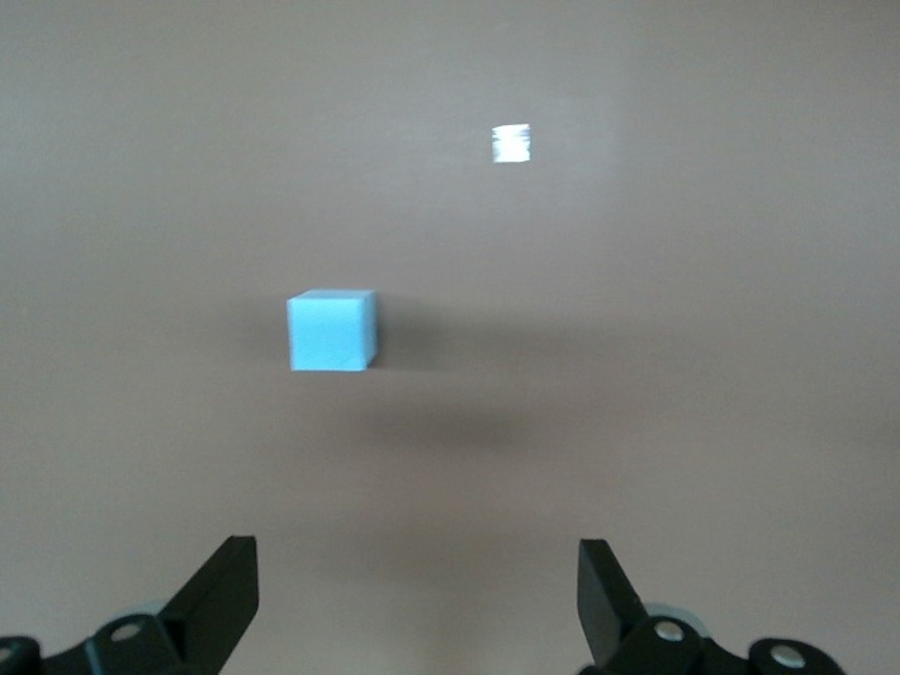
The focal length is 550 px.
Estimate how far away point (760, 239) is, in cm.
47.7
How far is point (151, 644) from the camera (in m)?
0.10
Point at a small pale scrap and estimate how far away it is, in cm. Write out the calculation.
Position in the image: (511, 137)
Edges: (492, 143), (529, 143)
Size in pixels = 529 - 492 = 37 px
True size: about 3.1 cm
Distance from the camera = focal length * true size / size in pixels = 550 * 3.1 / 37 = 46.1 cm
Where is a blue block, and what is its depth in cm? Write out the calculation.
Position in the image: (332, 322)
Edges: (288, 330), (376, 330)
Size in pixels = 376 - 288 = 88 px
True size: about 7.5 cm
Distance from the camera = focal length * true size / size in pixels = 550 * 7.5 / 88 = 46.9 cm
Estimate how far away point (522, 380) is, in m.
0.51
